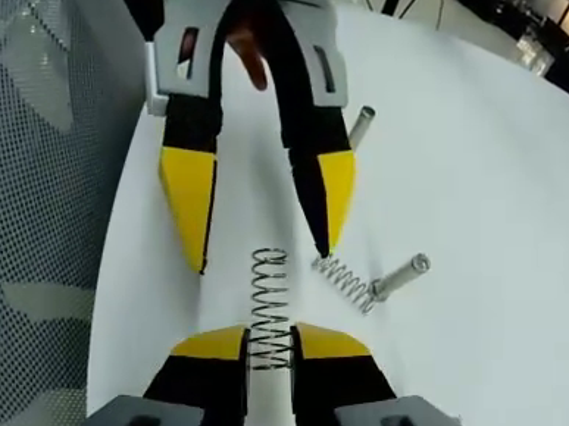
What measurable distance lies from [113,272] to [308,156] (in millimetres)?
144

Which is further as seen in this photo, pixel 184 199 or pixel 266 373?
pixel 266 373

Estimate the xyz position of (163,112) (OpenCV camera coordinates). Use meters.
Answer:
(-0.048, -0.041, 0.115)

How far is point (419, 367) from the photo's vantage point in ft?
0.603

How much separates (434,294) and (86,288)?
0.262 metres

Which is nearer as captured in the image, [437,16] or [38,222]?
[38,222]

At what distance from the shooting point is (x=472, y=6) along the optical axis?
3.158 metres

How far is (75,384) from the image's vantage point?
0.537ft

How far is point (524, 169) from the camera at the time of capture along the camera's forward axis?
324 millimetres

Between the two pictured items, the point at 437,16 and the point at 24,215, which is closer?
the point at 24,215

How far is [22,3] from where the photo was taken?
12.3cm

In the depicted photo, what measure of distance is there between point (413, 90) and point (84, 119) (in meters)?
0.363

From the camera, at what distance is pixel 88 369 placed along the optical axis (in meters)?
0.145

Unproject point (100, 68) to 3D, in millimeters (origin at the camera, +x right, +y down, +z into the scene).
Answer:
(-158, -125, 214)

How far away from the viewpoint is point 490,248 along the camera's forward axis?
24.6 cm

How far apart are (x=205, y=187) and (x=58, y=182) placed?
14.7 centimetres

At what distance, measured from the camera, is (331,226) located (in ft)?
0.452
